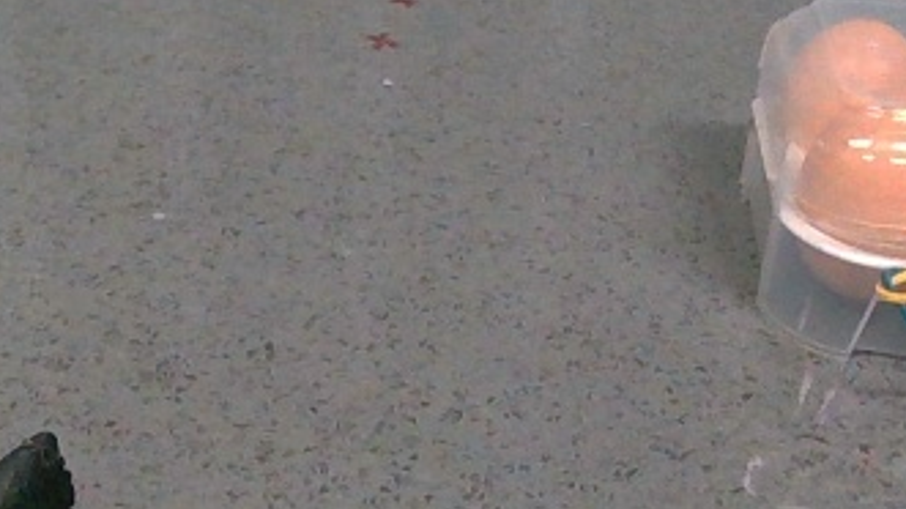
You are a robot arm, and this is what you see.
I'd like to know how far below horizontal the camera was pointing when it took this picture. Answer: 33°
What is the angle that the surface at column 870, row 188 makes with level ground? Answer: 69°
